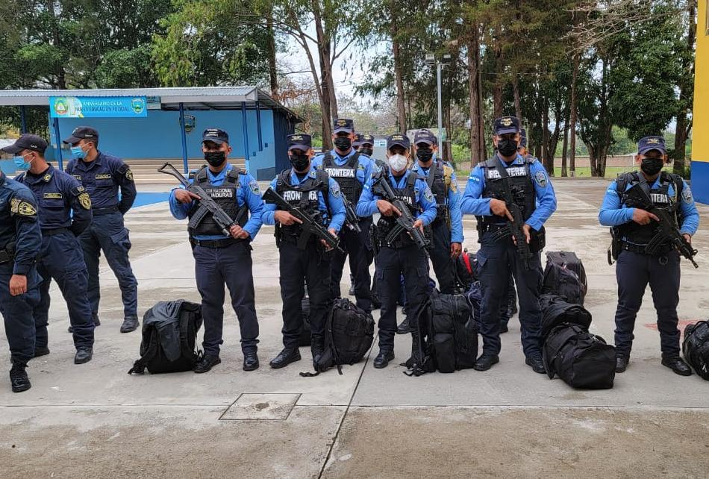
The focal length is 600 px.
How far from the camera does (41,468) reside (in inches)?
131

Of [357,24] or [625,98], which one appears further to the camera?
[357,24]

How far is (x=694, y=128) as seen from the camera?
1548 cm

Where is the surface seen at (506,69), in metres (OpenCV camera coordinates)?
(7.33, -8.23, 29.11)

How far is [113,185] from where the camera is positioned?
19.4 feet

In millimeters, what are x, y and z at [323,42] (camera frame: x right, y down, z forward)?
(-1709, -10853, 33281)

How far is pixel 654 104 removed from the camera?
80.3 ft

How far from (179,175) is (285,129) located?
32.2 m

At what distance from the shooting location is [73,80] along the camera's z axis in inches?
1409

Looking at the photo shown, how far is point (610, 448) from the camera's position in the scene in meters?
3.33

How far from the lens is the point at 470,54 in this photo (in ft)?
98.5

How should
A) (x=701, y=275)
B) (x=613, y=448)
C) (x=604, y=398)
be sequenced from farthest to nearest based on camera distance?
(x=701, y=275) > (x=604, y=398) > (x=613, y=448)

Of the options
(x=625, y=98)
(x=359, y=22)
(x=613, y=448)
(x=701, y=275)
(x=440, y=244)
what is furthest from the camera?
(x=359, y=22)

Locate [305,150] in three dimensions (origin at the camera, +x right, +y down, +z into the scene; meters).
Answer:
(-0.39, -0.71, 4.83)

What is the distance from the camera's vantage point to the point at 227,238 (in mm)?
4746

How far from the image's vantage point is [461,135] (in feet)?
162

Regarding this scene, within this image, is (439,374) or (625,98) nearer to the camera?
(439,374)

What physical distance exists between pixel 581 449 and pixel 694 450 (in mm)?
603

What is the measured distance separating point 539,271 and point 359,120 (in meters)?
66.2

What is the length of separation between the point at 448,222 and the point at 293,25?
29.2 m

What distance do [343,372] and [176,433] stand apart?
4.63ft

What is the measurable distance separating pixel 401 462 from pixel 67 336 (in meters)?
4.03

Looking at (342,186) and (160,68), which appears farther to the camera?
(160,68)
